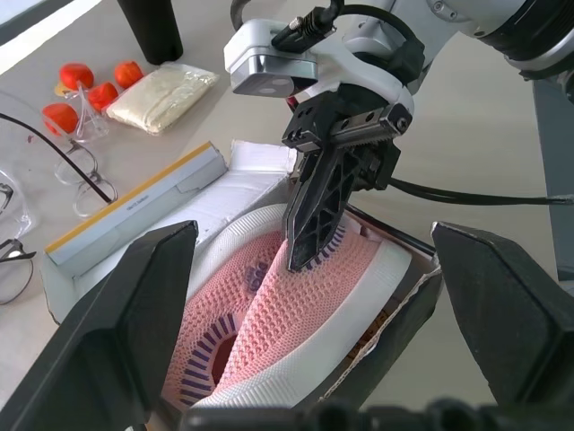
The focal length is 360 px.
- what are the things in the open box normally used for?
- wearing on your feet
- Would you say the point at [419, 55] or the point at [528, 125] is farther from the camera? Tell me briefly.
- It would be the point at [528, 125].
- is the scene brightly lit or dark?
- brightly lit
- Find the depth of the point at [336, 223]. Tell me briefly.
- Depth: 21.9 cm.
- Answer this for the image: the point at [42, 90] closer to the camera than the point at [268, 332]?
- No
- What margin of depth does the point at [72, 92] have over the point at [369, 286]? Tell me briefly.
- Roughly 25.1 cm farther from the camera.
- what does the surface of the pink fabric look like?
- it has a bumpy, knitted texture.
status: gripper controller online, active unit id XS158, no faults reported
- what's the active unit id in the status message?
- the active unit id is XS158.
